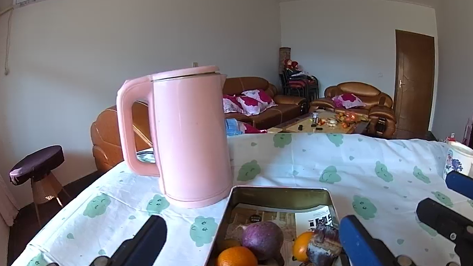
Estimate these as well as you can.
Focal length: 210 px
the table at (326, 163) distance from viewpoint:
456 millimeters.
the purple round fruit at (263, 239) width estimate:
48 millimeters.
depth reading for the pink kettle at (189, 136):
310 millimeters.
